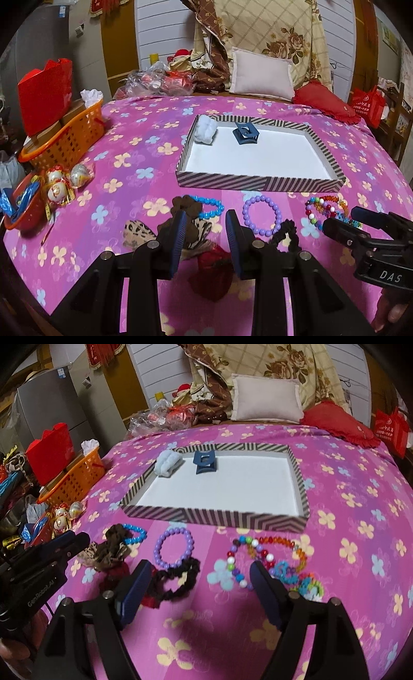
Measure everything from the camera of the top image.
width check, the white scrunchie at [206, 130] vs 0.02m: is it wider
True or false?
True
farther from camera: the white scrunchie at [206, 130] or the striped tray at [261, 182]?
The white scrunchie
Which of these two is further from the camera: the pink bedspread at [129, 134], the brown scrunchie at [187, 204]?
The pink bedspread
